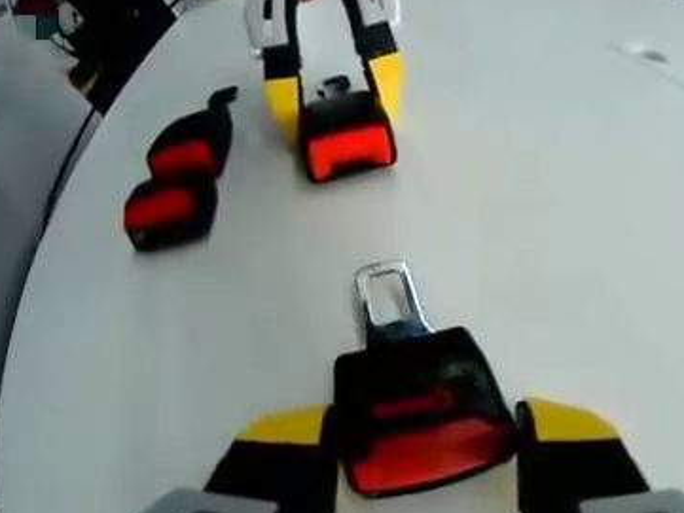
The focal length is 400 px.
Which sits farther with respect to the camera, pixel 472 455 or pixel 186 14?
pixel 186 14

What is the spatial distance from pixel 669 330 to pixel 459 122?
0.183 metres

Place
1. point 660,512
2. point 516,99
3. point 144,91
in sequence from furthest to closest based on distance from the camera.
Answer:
point 144,91 > point 516,99 > point 660,512

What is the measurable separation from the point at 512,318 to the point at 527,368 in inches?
0.87

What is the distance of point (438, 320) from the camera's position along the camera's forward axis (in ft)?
0.497

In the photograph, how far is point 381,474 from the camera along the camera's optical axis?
100 mm

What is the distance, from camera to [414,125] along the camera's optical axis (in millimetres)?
251

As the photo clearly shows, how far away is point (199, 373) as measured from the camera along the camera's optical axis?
15.5cm

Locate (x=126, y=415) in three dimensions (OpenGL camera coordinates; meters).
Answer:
(-0.096, -0.069, -0.146)

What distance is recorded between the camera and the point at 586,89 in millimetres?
258

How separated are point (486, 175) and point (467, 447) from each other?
15.1 cm

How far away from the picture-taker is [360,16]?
0.215 meters

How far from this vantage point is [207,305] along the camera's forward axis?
0.588ft

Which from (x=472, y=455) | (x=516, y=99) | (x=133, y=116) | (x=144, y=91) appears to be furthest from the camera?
(x=144, y=91)

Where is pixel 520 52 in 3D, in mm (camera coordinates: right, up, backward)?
(166, 198, -322)

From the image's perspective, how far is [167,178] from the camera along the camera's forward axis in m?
0.203

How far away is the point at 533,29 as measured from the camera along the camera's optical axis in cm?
37.1

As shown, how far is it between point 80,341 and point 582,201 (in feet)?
0.901

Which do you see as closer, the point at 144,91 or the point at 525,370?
the point at 525,370

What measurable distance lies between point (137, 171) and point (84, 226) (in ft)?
0.203

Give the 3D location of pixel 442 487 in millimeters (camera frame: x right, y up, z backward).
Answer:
(29, -74, -109)

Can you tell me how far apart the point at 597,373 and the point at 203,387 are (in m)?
0.152

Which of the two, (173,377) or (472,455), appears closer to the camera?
(472,455)
